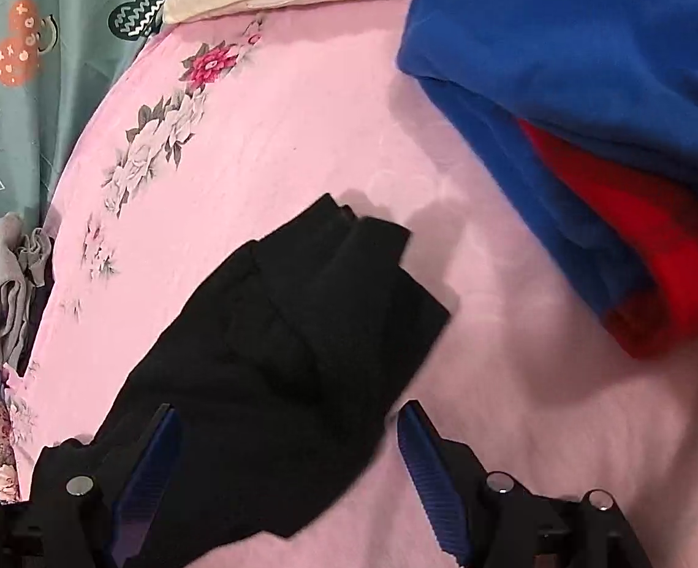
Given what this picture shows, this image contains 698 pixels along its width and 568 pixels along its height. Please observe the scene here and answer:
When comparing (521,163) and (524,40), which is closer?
(524,40)

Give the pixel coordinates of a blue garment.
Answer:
[604,53]

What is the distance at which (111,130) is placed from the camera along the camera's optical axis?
44.9 centimetres

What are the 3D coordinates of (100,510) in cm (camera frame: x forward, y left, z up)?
(5.5, 5.0, -4.7)

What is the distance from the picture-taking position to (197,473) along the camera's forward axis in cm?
16.7

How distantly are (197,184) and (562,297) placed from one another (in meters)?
0.279

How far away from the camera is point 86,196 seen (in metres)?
0.458

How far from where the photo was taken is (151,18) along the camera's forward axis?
0.460m

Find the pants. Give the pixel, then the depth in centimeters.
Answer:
[291, 341], 16.8 centimeters

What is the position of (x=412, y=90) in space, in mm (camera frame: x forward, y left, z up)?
(192, -39, 109)

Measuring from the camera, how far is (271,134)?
0.831ft

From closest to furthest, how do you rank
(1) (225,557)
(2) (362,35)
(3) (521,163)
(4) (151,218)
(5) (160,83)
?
(3) (521,163)
(1) (225,557)
(2) (362,35)
(4) (151,218)
(5) (160,83)

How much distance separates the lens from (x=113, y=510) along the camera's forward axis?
5.6 cm

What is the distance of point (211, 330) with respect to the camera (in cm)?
20.3

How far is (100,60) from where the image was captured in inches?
18.27

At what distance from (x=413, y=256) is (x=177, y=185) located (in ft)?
0.822

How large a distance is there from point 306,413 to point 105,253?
361 mm

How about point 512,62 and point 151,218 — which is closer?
point 512,62

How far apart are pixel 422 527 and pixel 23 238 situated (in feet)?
2.334
